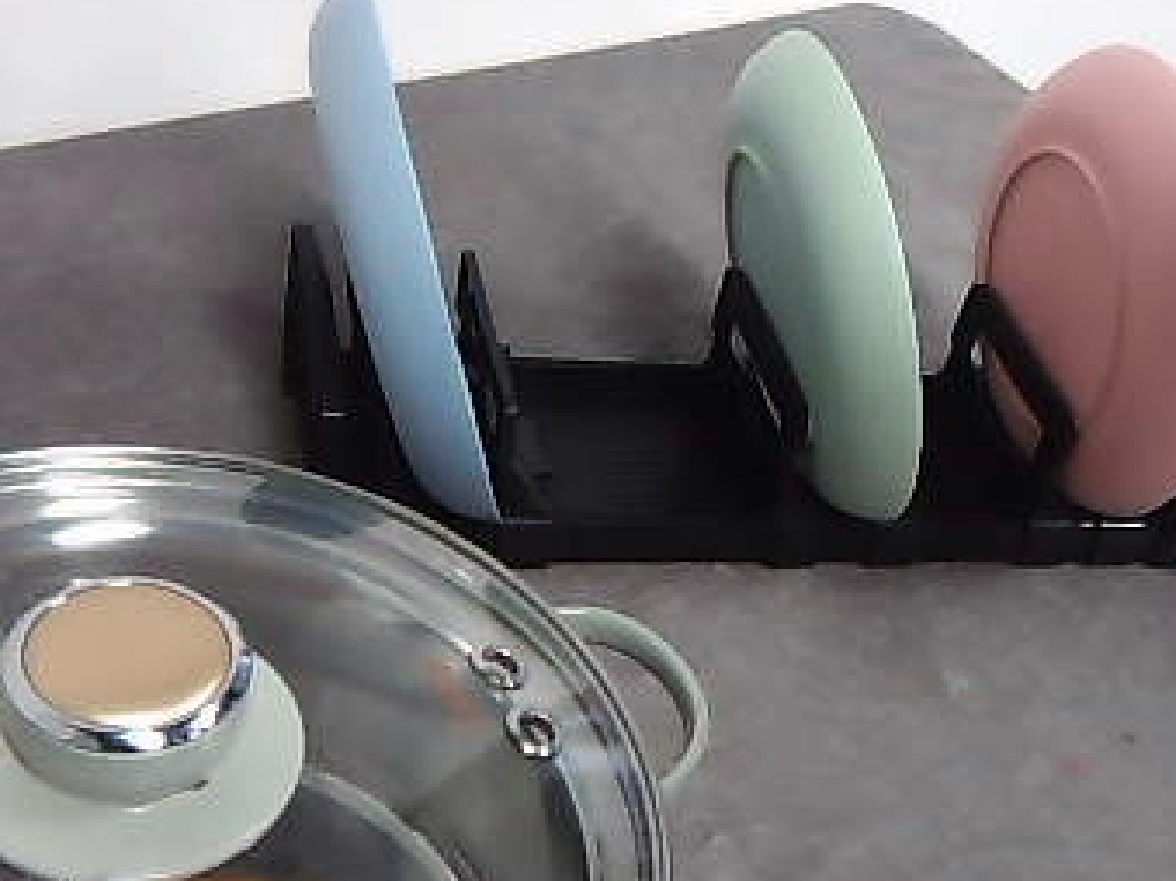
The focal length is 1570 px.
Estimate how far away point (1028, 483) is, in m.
0.713
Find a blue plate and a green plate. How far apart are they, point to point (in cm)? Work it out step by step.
Blue plate: at (352, 74), depth ≈ 50.8 cm
Green plate: at (813, 230), depth ≈ 56.9 cm
Gap in the image plane ≈ 15.7 cm
Depth gap = 56.9 - 50.8 = 6.1 cm
Straight-line distance = √(gap in the image plane² + depth gap²) = √(15.7² + 6.1²) = 16.8 cm
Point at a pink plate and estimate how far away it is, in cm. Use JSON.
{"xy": [1104, 237], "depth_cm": 63.5}
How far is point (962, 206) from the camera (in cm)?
96.8
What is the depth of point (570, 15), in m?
0.968
